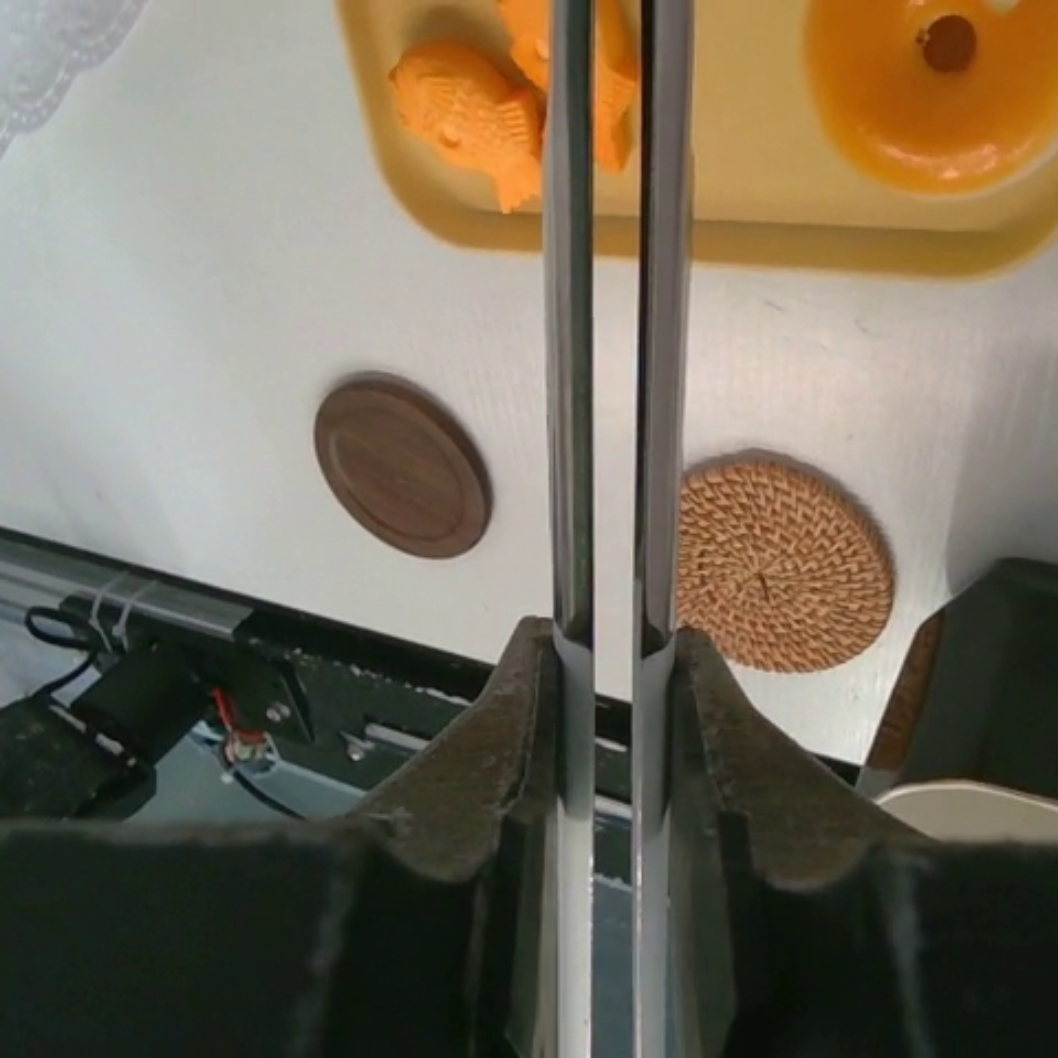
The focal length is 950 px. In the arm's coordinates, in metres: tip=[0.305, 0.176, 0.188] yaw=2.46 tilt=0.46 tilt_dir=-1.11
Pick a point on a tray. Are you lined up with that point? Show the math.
Tray: pixel (792, 208)
Spot straight below the gripper: (877, 231)
Gap right in the image: about -0.025 m
Gap up in the image: about 0.001 m
Image right, in the arm's axes = (cos(yaw), sin(yaw)) = (cos(2.46), sin(2.46)) = (-0.777, 0.630)
Image up, in the arm's axes = (-sin(yaw), cos(yaw)) = (-0.630, -0.777)
Move = gap right * image right + gap up * image up = -0.025 * (-0.777, 0.630) + 0.001 * (-0.630, -0.777) = (0.019, -0.017) m
New position = tip + move = (0.305, 0.176) + (0.019, -0.017) = (0.324, 0.159) m
Length of the move = sqrt(0.019^2 + (-0.017)^2) = 0.025 m
Lined up (within 0.02 m)? 0.025 >= 0.02, so no
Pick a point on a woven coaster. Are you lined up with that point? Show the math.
Woven coaster: pixel (785, 563)
Spot straight below the gripper: (877, 231)
Gap right in the image: about -0.011 m
Gap up in the image: about -0.128 m
Image right, in the arm's axes = (cos(yaw), sin(yaw)) = (cos(2.46), sin(2.46)) = (-0.777, 0.630)
Image up, in the arm's axes = (-sin(yaw), cos(yaw)) = (-0.630, -0.777)
Move = gap right * image right + gap up * image up = -0.011 * (-0.777, 0.630) + (-0.128) * (-0.630, -0.777) = (0.089, 0.093) m
New position = tip + move = (0.305, 0.176) + (0.089, 0.093) = (0.394, 0.269) m
Length of the move = sqrt(0.089^2 + 0.093^2) = 0.129 m
Lined up (within 0.02 m)? 0.129 >= 0.02, so no
